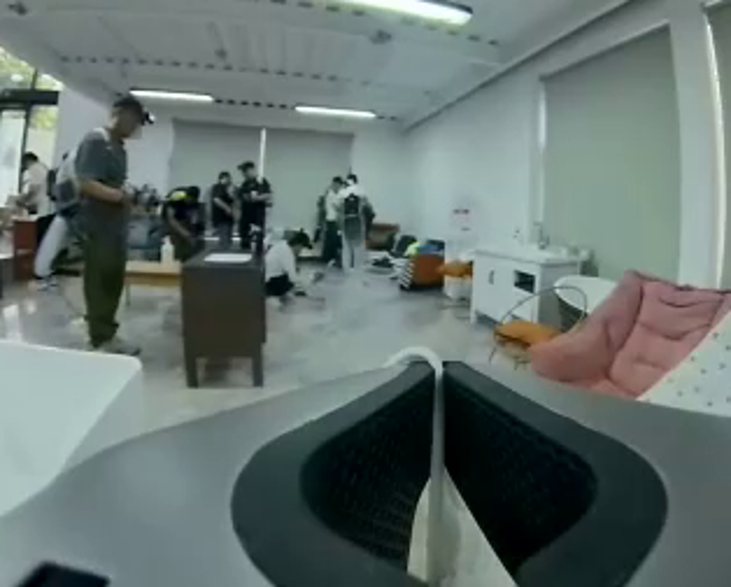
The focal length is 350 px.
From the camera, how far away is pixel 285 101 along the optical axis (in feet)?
14.91

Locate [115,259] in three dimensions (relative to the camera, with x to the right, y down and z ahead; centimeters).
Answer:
(-172.5, -13.8, 228.0)

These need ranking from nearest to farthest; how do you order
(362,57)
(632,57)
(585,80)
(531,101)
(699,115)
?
(699,115), (632,57), (585,80), (531,101), (362,57)

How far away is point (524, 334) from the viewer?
5.747ft

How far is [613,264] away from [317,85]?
4.44m

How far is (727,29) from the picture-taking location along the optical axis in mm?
1073

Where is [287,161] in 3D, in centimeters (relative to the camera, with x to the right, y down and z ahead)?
(-123.7, -192.9, 511.5)

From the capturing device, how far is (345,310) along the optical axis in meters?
3.99

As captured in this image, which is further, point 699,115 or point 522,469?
point 699,115

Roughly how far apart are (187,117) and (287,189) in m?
1.97

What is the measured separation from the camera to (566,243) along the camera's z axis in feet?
9.47

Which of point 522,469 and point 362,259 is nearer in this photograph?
point 522,469

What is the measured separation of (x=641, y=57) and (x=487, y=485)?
10.322 ft

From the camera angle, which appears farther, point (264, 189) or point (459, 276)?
point (264, 189)

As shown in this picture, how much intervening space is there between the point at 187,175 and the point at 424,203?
3.75 metres

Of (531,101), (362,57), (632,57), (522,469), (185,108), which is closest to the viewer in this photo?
(522,469)

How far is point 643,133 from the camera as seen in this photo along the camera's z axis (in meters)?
1.91

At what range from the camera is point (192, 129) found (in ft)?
16.25

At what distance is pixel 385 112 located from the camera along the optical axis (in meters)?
4.76

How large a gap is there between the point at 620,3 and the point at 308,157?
4540mm

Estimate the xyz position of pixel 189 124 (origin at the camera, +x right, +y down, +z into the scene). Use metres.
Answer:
(-2.848, -2.437, 4.929)

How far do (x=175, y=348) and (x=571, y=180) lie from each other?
365.7 cm

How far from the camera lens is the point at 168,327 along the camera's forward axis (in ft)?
10.60
